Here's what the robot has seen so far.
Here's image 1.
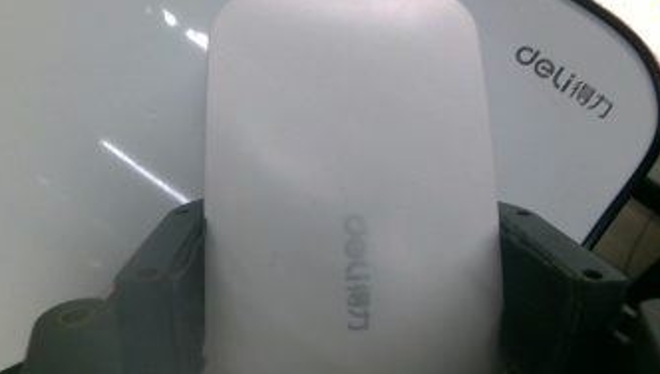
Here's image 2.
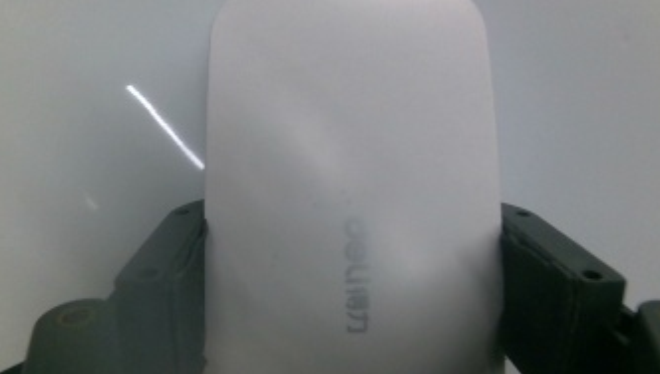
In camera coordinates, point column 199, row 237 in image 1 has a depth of 83 millimeters.
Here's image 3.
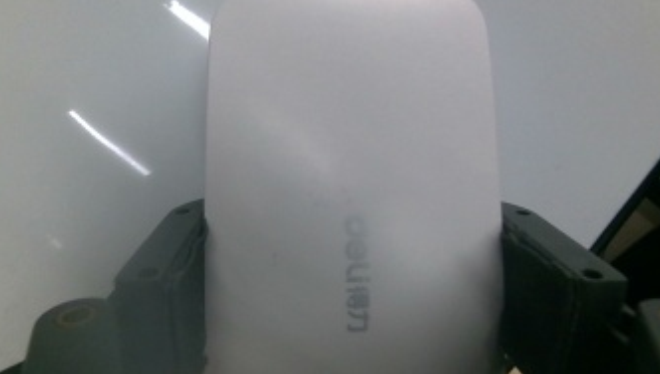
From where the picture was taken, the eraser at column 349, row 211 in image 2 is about 85 millimeters away.
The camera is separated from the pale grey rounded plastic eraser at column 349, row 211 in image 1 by 85 millimeters.
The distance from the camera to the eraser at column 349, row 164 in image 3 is 87 millimeters.
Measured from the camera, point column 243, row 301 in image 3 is 84 millimeters away.
